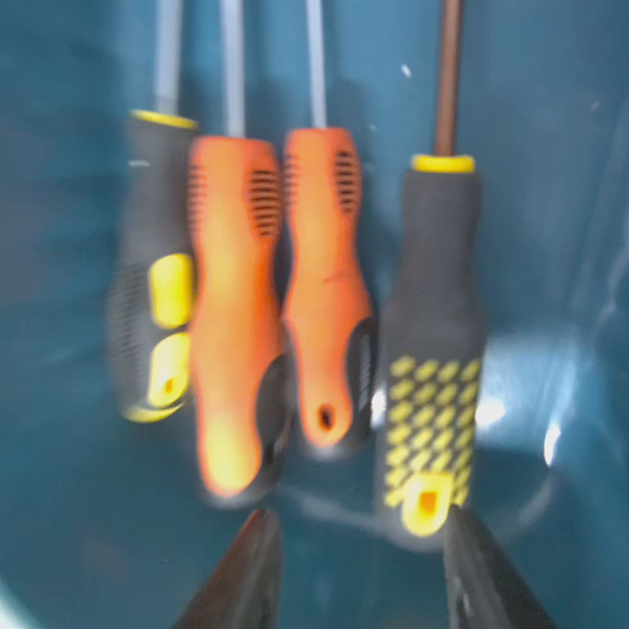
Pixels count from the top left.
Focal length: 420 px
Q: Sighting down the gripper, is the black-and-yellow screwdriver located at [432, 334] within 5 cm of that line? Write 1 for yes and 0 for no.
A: 1
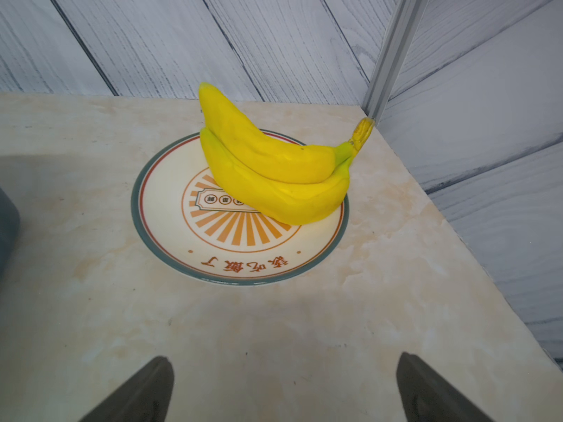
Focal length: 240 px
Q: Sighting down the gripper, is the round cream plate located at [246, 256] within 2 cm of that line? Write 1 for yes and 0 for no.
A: 0
